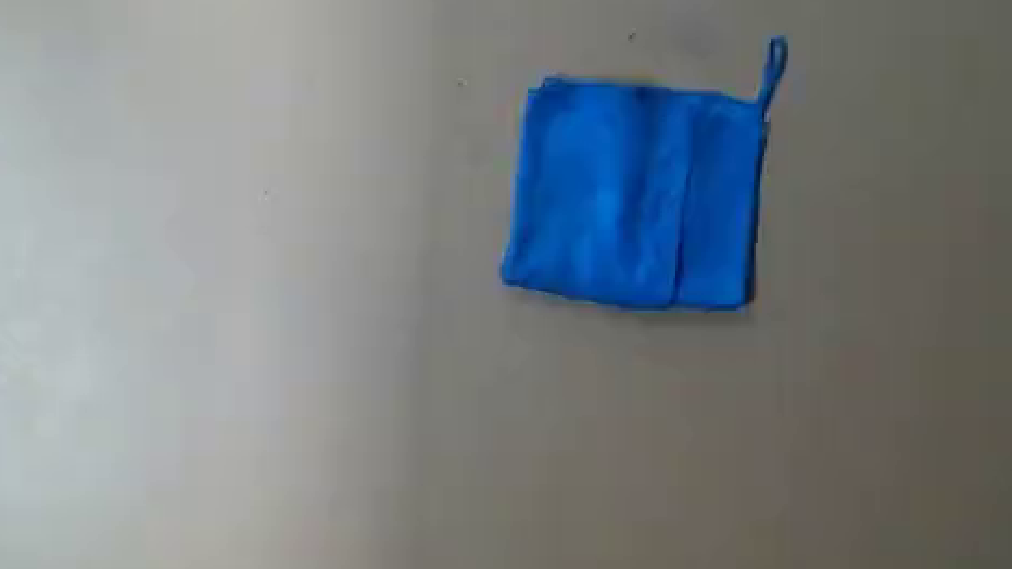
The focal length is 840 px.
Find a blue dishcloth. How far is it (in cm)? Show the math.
Position in the image: (635, 198)
Edge pixels: (522, 146), (758, 180)
Apparent size = √((758 − 522)² + (180 − 146)²) = 238 px
Real size ≈ 16.6 cm
Distance from the camera = focal length × real size / apparent size = 840 × 16.6 / 238 = 58.6 cm
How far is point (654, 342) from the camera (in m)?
0.60
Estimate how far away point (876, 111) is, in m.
0.58
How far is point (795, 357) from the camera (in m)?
0.60
